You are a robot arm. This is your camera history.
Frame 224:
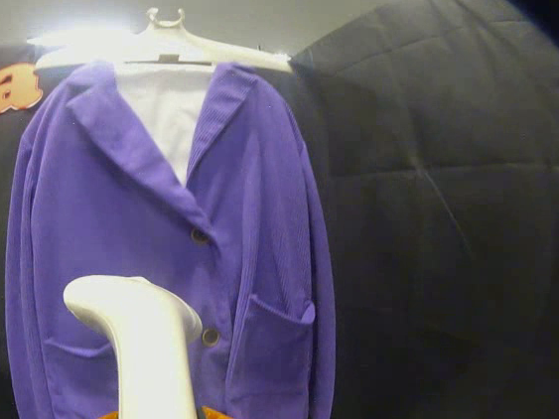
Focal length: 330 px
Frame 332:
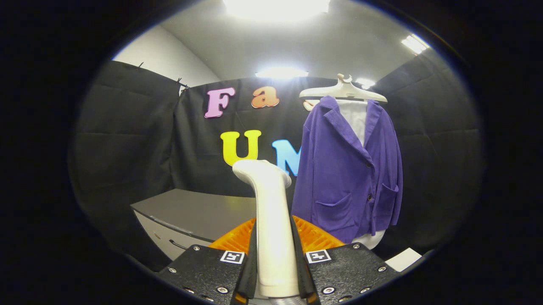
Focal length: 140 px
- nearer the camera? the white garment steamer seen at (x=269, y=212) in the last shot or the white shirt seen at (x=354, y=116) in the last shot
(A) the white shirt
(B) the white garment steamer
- B
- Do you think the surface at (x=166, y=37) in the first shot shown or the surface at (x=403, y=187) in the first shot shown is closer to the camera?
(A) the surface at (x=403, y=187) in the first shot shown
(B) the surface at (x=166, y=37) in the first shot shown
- B
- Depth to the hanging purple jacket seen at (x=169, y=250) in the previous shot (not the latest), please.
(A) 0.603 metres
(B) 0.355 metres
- B
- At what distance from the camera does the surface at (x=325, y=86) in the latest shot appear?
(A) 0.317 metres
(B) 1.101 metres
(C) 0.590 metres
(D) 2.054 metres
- B
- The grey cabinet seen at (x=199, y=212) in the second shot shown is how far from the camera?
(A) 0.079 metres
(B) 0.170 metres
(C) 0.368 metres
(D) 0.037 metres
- C
